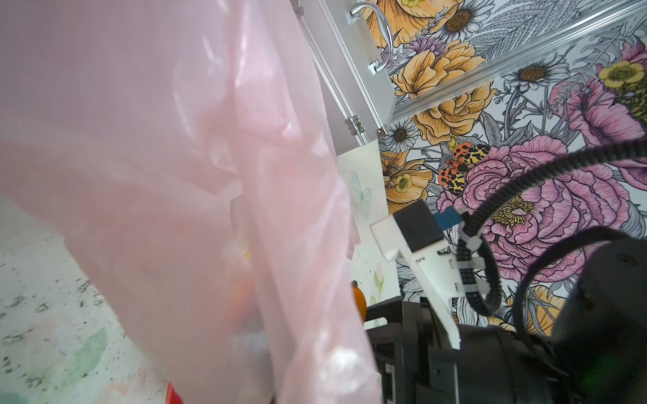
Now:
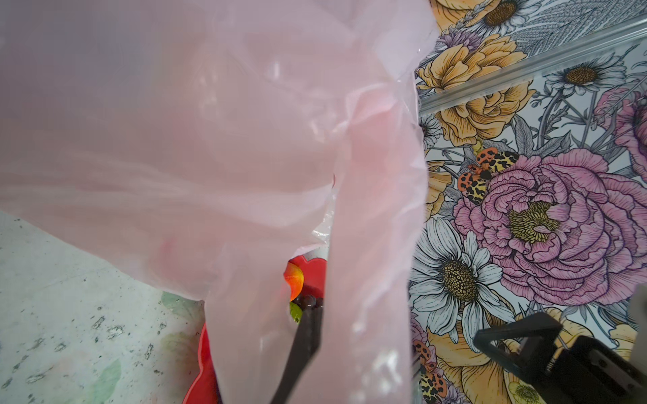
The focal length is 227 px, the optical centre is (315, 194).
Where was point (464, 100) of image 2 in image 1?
[436, 102]
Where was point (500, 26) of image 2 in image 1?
[460, 33]
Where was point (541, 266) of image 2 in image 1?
[523, 246]
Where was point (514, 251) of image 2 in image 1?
[497, 236]
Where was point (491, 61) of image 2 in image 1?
[455, 65]
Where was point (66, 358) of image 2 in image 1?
[47, 321]
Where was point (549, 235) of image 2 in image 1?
[526, 217]
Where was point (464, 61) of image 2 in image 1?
[432, 66]
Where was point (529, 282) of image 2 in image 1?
[514, 264]
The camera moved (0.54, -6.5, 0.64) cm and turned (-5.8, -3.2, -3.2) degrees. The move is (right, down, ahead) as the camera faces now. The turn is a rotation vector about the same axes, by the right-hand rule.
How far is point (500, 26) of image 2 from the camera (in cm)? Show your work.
Same point in image 1: (460, 33)
Lens distortion: small, but non-square pixels can throw off triangulation
Depth by eye ≈ 49.8 cm
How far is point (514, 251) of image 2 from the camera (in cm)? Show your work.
Same point in image 1: (497, 236)
Lens distortion: small
Corrected for the turn = (497, 236) rotated by (5.8, 3.2, 3.2) degrees = (513, 225)
Parallax in y = 225 - 251 = -26 px
Pixels from centre = 225 - 194 = 31 px
Depth = (focal length * move down - pixels from centre * move ahead) / parallax = (227 * (-6.5) - 31 * 0.64) / (-26) = (-1475.5 - 19.84) / (-26) = -1495.34 / (-26) = 57.5 cm
